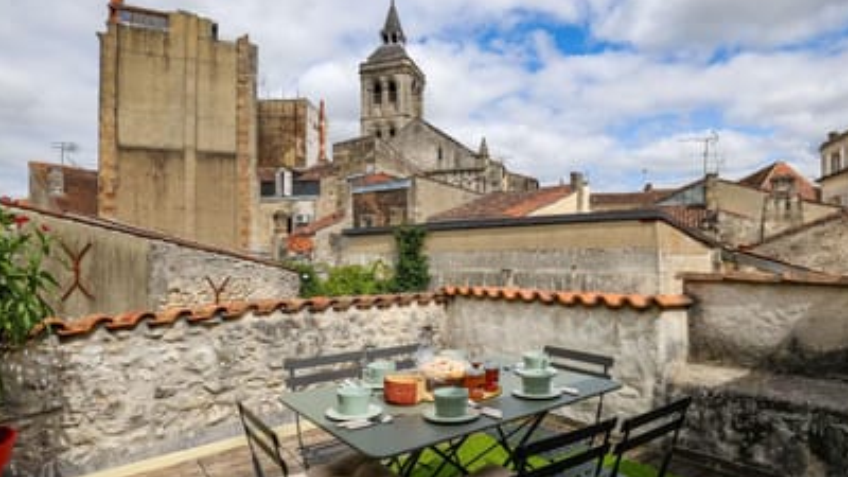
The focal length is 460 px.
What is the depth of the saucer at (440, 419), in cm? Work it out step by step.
Edges: (422, 415), (480, 416)
True size ≈ 29.3 cm
Size in pixels = √((480 - 422)² + (416 - 415)²) = 58 px
Distance = focal length × true size / size in pixels = 460 × 29.3 / 58 = 232.4 cm
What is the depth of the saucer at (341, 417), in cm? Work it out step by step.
Edges: (324, 415), (383, 412)
True size ≈ 30.7 cm
Size in pixels = √((383 - 324)² + (415 - 412)²) = 59 px
Distance = focal length × true size / size in pixels = 460 × 30.7 / 59 = 239.4 cm
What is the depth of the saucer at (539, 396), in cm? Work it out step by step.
Edges: (511, 394), (561, 392)
True size ≈ 29.8 cm
Size in pixels = √((561 - 511)² + (394 - 392)²) = 50 px
Distance = focal length × true size / size in pixels = 460 × 29.8 / 50 = 274.2 cm
